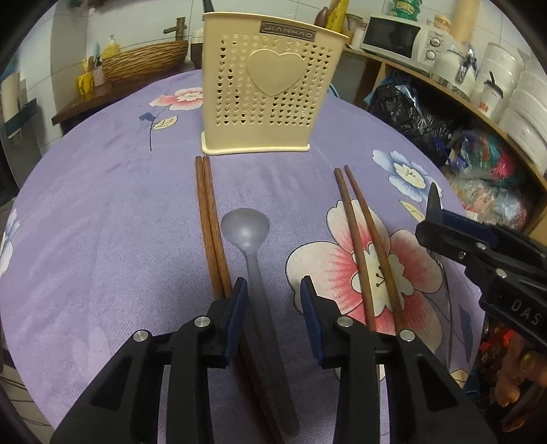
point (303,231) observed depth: 16.5 cm
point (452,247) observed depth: 8.7 cm
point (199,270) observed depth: 12.9 cm
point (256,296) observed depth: 12.6 cm
